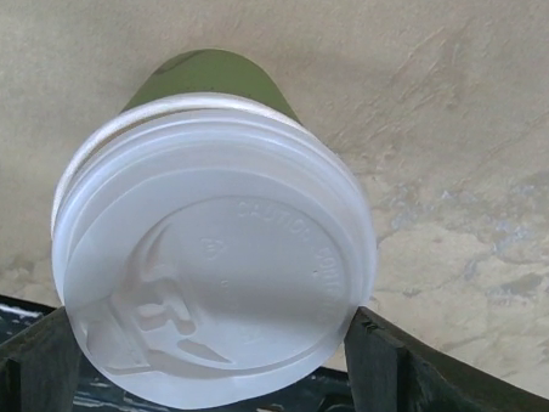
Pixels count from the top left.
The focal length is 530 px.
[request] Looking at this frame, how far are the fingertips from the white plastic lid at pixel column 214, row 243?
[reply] 2.9 cm
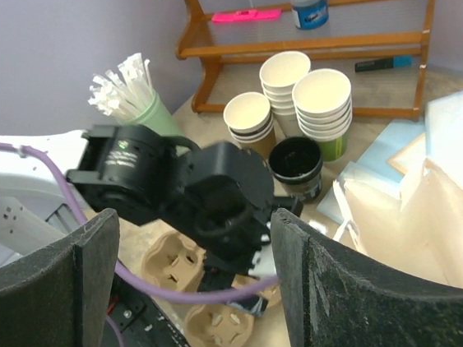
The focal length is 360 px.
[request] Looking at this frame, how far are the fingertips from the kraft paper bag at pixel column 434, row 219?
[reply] 35.5 cm
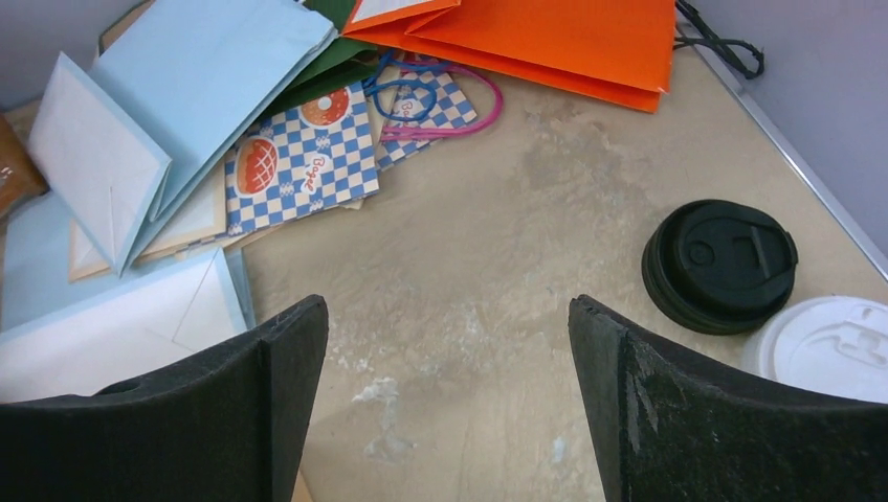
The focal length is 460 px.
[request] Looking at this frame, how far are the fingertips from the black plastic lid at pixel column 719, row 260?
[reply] 21.5 cm
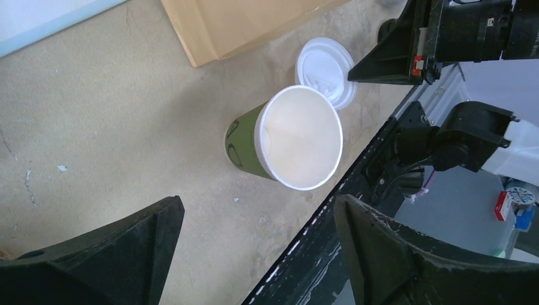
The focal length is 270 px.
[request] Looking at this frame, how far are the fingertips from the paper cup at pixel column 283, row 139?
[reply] 17.3 cm
